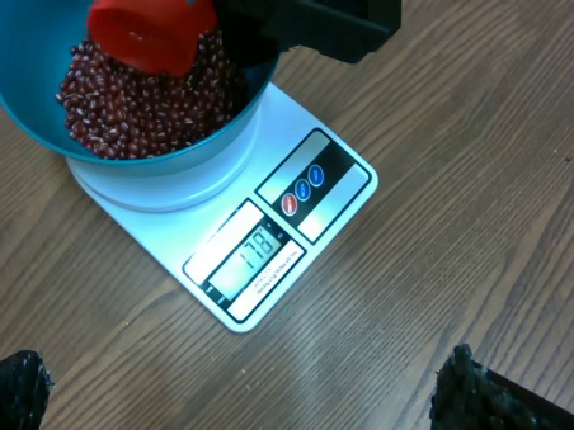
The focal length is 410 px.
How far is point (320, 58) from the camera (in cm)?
33.6
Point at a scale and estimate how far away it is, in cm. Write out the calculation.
Location: (236, 220)
Opposite edges: (151, 254), (294, 101)
Size in pixels = √((294 - 151)² + (254 - 101)²) = 209 px
Actual size ≈ 15.0 cm
Depth = focal length × actual size / size in pixels = 410 × 15.0 / 209 = 29.4 cm
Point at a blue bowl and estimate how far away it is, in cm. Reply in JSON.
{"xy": [36, 27], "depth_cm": 26.1}
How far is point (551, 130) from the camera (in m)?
0.316
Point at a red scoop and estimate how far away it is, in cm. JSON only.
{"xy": [160, 37], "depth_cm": 23.0}
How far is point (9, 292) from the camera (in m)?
0.295
